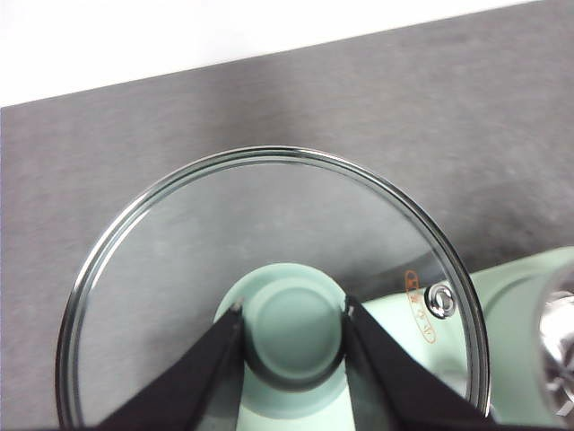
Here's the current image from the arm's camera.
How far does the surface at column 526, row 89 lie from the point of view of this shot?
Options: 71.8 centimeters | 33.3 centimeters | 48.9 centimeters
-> 48.9 centimeters
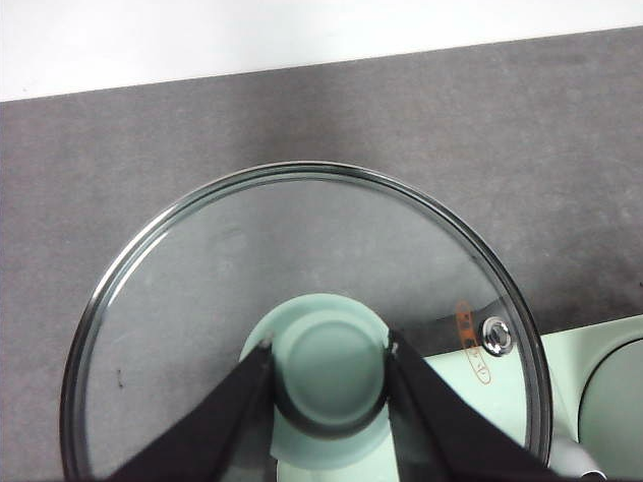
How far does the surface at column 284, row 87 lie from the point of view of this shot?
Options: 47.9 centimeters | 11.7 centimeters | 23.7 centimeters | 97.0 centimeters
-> 47.9 centimeters
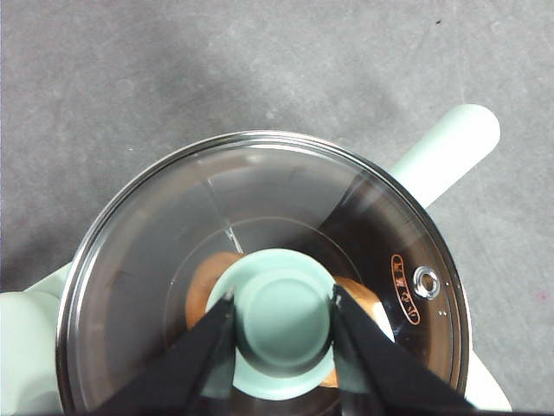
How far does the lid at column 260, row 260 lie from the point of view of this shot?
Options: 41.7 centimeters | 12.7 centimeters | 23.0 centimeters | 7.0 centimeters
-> 12.7 centimeters
